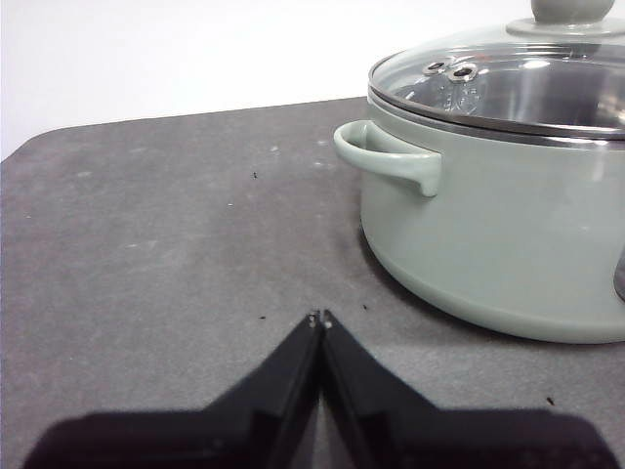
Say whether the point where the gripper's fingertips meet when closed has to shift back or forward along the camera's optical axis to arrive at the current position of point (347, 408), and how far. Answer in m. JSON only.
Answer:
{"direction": "back", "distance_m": 0.051}

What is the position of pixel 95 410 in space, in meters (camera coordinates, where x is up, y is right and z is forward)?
(-0.100, -0.128, 0.253)

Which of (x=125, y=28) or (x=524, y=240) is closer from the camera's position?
(x=524, y=240)

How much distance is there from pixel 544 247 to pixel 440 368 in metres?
0.092

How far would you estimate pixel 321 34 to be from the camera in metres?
0.720

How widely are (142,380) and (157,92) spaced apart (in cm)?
57.4

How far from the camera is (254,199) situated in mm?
461

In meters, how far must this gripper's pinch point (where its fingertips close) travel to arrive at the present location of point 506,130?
0.137

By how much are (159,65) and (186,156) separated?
0.222 meters

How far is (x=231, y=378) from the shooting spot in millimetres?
266

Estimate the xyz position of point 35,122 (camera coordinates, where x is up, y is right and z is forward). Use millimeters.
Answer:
(179, -452, 709)

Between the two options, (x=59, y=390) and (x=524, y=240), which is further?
(x=59, y=390)

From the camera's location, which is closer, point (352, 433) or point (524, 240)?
point (352, 433)

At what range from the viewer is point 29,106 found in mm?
696

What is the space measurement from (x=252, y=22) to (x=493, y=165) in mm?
594

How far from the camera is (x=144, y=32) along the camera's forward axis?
26.53 inches

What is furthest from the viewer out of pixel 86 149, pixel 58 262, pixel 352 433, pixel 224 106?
pixel 224 106

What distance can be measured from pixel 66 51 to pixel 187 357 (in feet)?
1.971

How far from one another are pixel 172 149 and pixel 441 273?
457 mm

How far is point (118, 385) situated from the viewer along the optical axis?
0.877 feet

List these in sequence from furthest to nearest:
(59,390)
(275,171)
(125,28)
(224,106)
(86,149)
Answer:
(224,106) > (125,28) > (86,149) > (275,171) > (59,390)

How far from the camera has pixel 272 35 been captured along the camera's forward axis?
0.708 meters

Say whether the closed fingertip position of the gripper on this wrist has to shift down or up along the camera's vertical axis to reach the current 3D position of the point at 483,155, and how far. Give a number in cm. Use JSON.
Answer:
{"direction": "up", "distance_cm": 6.5}

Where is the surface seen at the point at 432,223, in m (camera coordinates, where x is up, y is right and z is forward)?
(0.007, 0.064, 0.253)

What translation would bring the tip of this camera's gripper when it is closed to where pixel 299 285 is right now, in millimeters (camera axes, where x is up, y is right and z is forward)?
(-12, -15, 204)

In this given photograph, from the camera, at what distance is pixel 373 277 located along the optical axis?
1.111 feet

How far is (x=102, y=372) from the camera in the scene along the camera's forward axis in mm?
276
